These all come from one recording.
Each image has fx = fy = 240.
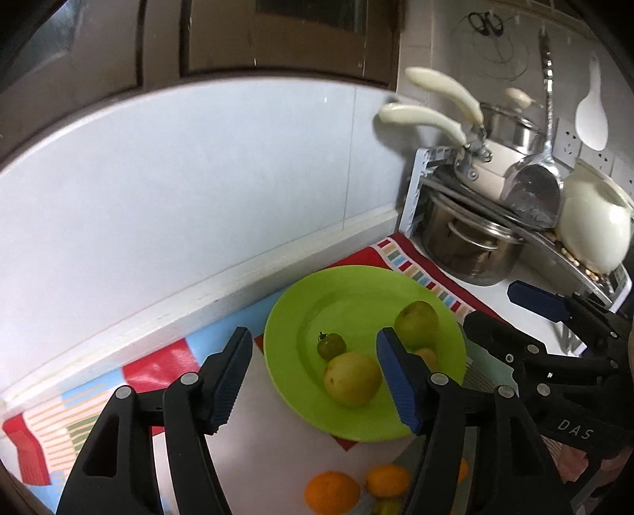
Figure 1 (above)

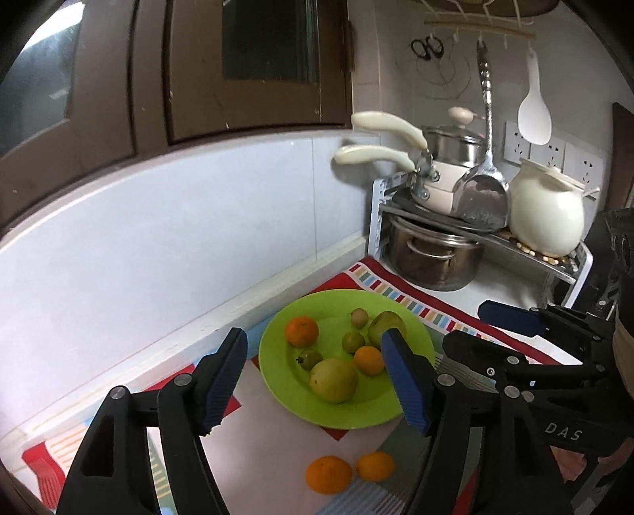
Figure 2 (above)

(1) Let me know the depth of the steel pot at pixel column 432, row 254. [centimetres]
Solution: 36.1 cm
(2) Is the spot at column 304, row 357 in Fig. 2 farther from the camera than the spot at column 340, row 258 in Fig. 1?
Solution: no
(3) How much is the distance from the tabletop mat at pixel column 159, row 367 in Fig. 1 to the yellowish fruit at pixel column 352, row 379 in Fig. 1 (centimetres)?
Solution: 19.3 cm
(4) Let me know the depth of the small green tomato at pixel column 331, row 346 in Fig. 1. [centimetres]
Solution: 22.5 cm
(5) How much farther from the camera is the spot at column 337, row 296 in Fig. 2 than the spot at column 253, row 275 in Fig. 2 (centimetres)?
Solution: 5.1 cm
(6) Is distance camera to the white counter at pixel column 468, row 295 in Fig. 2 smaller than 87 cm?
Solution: yes
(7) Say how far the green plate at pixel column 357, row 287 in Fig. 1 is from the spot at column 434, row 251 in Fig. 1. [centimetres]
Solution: 16.2 cm
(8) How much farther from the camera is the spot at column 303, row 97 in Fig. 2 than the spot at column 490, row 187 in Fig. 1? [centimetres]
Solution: 6.9 cm
